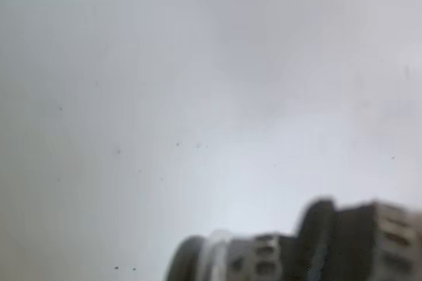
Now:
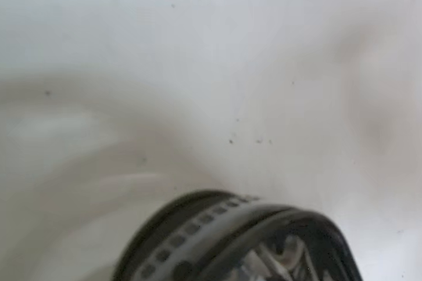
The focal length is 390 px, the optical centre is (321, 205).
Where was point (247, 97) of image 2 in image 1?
[186, 112]
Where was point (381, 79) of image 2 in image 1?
[291, 106]
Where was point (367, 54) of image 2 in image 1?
[278, 89]
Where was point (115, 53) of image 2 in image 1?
[98, 82]
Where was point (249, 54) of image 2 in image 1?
[187, 86]
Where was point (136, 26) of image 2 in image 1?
[111, 67]
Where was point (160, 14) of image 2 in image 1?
[126, 60]
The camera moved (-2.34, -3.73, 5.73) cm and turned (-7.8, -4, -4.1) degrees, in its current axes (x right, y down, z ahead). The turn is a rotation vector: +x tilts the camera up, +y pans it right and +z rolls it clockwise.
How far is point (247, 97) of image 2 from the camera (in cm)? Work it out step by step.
In image 1: (186, 112)
Lens distortion: small, but non-square pixels can throw off triangulation
Depth by eye ≈ 11.9 cm
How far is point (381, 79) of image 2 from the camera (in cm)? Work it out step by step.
In image 1: (291, 106)
Lens distortion: small, but non-square pixels can throw off triangulation
Depth by eye ≈ 17.5 cm
